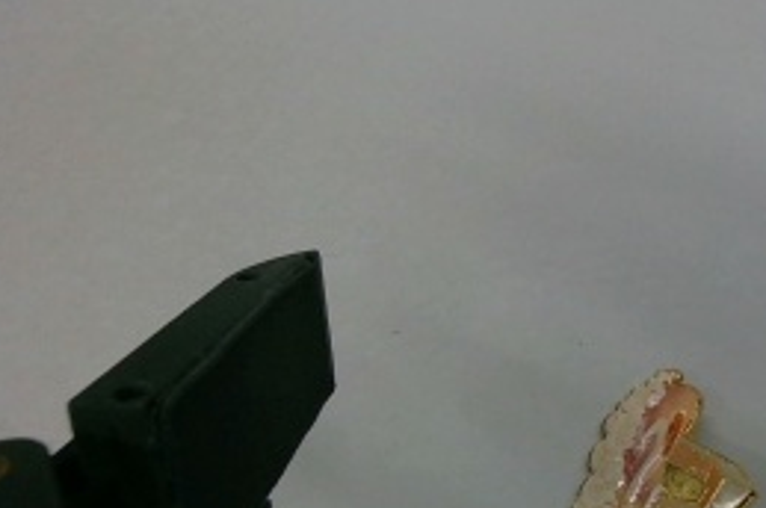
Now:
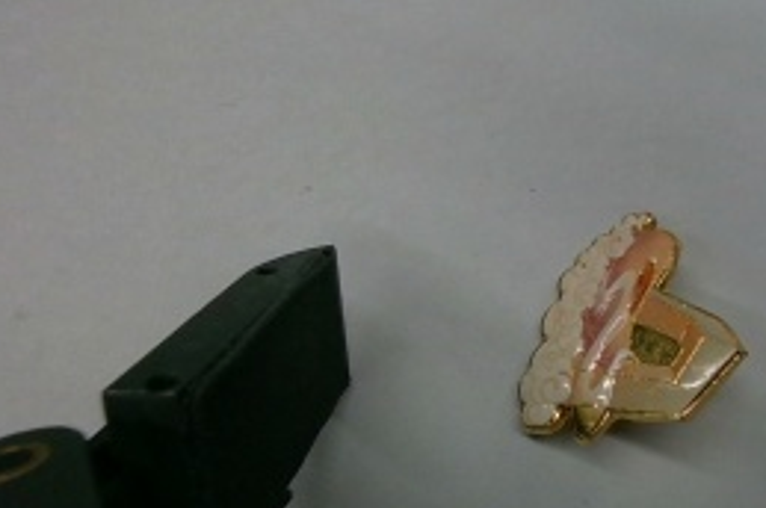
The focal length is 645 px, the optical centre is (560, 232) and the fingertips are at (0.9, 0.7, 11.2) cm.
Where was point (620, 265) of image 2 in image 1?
[654, 413]
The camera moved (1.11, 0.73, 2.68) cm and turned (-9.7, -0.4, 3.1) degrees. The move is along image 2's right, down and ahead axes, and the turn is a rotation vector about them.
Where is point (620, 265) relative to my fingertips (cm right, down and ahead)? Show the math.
Match in image 1: (654, 413)
Lens distortion: small
Corrected for the turn = (654, 413) rotated by (9.7, 0.4, -3.1) degrees = (662, 294)
Disparity in x = 662 - 620 = 42 px
Pixels from centre = 662 - 560 = 102 px
Depth = (focal length × move right - pixels from centre × move ahead) / disparity = (645 × 1.11 - 102 × 2.68) / 42 = (715.95 - 273.36) / 42 = 442.59 / 42 = 10.5 cm
Right of the camera = (x - centre x) × depth / focal length = (620 - 560) × 10.5 / 645 = 1.0 cm
Down from the camera = (y - centre y) × depth / focal length = (265 - 232) × 10.5 / 645 = 0.5 cm
From the fingertips = (right, down, depth) - fingertips = (1.0, 0.5, 10.5) - (0.9, 0.7, 11.2) = (0.1, -0.2, -0.7) cm
Between the fingers? yes
